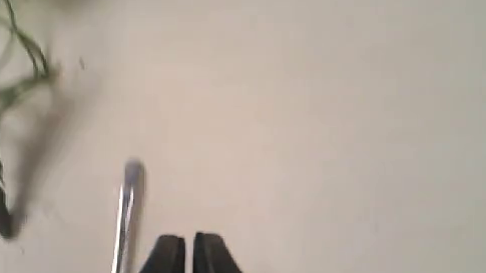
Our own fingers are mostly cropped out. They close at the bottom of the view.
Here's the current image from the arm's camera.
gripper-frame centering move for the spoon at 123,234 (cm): left by 4 / down by 11
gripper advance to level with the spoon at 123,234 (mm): 198
